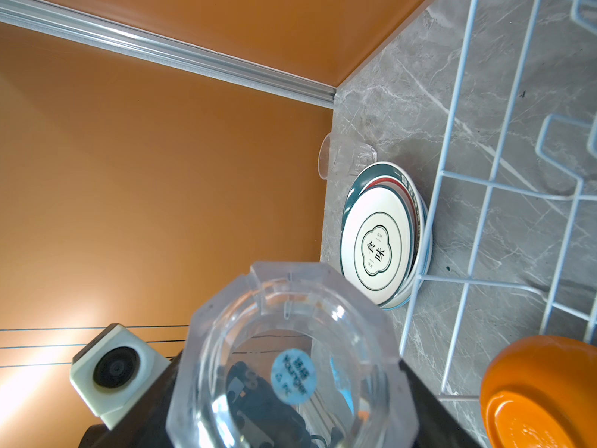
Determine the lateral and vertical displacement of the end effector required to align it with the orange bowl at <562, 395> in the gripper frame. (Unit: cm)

right by 17.2 cm, down by 7.6 cm

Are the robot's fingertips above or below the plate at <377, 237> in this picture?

below

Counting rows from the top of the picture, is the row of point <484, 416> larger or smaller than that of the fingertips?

larger

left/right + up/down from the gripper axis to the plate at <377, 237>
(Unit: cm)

right by 14.7 cm, down by 12.1 cm

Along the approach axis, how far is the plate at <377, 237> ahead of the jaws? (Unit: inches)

approximately 11.2 in

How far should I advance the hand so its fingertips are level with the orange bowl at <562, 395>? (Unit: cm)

approximately 3.0 cm

